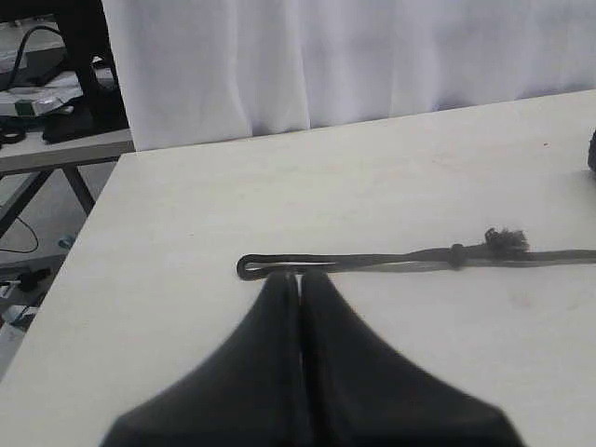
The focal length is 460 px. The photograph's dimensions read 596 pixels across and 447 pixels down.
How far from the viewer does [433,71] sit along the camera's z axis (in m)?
0.648

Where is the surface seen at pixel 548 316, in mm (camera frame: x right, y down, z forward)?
(187, 84, 343)

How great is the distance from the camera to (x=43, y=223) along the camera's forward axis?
5.452 feet

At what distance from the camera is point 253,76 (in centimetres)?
63.1

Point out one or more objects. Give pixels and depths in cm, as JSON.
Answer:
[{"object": "cluttered side table", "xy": [56, 112], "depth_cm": 80.7}]

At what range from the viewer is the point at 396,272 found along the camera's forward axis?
1.312ft

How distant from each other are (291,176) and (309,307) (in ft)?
1.539

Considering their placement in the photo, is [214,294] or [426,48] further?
[426,48]

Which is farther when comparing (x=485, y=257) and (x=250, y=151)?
(x=250, y=151)

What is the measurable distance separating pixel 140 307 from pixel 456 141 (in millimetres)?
430

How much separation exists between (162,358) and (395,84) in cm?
48.1

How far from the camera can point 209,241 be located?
46.7 cm

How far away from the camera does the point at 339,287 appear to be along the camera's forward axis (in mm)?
391

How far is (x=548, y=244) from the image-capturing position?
409 millimetres

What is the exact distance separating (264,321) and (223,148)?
58.2cm

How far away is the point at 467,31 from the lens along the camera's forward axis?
62.2 centimetres

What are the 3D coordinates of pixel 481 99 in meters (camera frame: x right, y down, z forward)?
(0.272, -0.152, 0.677)

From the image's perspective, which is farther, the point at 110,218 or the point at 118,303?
the point at 110,218
